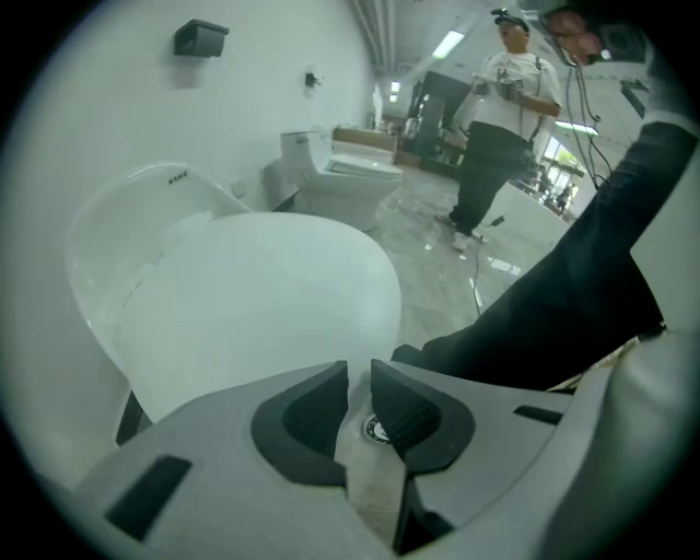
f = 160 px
How far off is the surface at (x=304, y=378) from whoever took this picture?
3.2 inches
The surface at (x=377, y=216) is how far from the camera?
52.3 inches
In this picture, how far from the camera is the surface at (x=362, y=422)?
17.0 inches
I'd like to know which is nearer the camera: the surface at (x=358, y=212) or the surface at (x=444, y=142).
the surface at (x=358, y=212)
What depth does the camera see the surface at (x=301, y=209) at?
41.2 inches
Tell me the distance between the surface at (x=229, y=191) and the surface at (x=444, y=142).
176.8 inches
